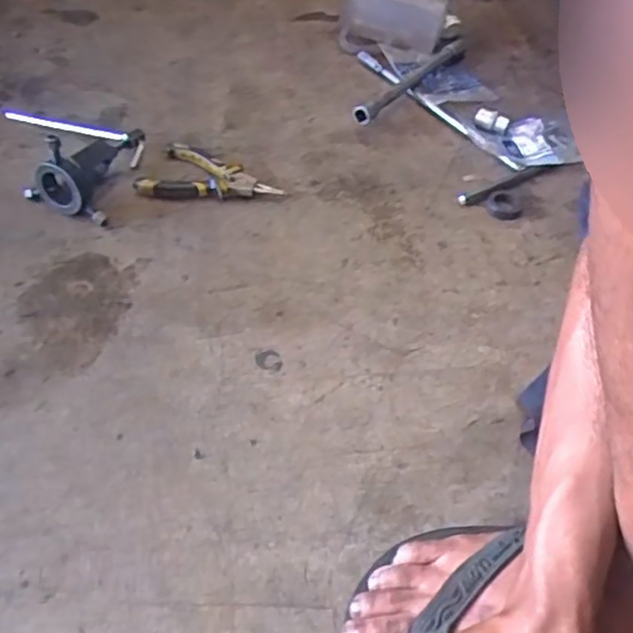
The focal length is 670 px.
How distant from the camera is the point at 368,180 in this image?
29.65 inches

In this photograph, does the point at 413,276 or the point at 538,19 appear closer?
the point at 413,276

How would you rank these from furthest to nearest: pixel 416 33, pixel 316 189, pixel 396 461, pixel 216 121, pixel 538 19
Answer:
pixel 538 19 > pixel 416 33 > pixel 216 121 > pixel 316 189 > pixel 396 461

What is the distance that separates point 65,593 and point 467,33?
92.2cm

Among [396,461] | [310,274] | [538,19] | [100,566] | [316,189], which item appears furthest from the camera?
[538,19]

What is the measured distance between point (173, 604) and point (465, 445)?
241 millimetres

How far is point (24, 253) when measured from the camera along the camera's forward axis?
64.5cm

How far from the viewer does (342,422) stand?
0.529 metres

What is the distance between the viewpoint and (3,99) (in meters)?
0.856

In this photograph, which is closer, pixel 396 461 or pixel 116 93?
pixel 396 461

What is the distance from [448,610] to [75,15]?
1033mm

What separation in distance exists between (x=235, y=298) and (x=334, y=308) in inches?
3.60

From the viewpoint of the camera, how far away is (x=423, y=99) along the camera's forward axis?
86.7 cm

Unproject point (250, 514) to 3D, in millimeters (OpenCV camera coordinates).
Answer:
(-47, 139, 472)

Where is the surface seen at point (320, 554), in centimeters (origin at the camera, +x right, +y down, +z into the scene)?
(0.3, 16.1, 45.5)

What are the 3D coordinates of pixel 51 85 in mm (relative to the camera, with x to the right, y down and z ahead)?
(-351, -306, 892)

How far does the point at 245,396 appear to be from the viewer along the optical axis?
54.2cm

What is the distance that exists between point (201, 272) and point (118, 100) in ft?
1.199

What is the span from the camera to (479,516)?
0.479 m

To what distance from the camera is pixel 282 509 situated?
476 mm

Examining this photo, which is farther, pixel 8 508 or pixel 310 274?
pixel 310 274

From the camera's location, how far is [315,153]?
778 mm

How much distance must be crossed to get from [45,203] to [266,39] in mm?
474
